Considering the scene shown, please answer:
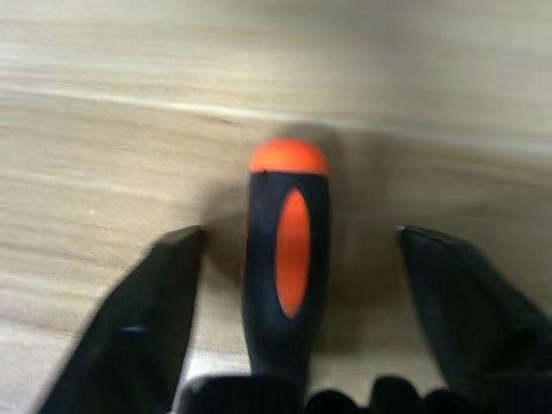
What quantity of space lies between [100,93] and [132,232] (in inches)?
2.02

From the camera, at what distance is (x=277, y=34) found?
0.121 meters

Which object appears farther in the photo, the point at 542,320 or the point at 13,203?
the point at 13,203

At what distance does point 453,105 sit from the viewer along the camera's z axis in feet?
0.383

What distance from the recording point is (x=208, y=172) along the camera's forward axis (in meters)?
0.115

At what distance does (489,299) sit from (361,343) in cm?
4.3

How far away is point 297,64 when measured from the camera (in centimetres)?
12.0

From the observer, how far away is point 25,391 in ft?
0.351

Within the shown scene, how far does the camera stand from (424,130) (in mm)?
116

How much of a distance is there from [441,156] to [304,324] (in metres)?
0.073

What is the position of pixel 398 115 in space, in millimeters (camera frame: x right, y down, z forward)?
(42, -32, 117)

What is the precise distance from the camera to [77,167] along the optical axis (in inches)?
4.54

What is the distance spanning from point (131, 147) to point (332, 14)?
0.085 m

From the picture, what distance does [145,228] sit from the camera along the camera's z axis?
11.3cm

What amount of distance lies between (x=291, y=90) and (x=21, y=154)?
0.316 feet

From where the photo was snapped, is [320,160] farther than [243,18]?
No

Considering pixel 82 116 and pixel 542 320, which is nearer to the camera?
pixel 542 320

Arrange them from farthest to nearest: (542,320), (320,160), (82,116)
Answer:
(82,116), (320,160), (542,320)

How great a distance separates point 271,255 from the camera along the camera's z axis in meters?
0.089

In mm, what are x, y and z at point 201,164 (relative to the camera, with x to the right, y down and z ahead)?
(-25, -15, 116)

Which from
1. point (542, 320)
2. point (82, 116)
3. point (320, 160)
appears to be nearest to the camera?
point (542, 320)

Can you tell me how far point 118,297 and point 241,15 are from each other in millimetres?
104

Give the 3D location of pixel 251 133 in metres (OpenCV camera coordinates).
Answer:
(-0.008, -0.026, 0.117)
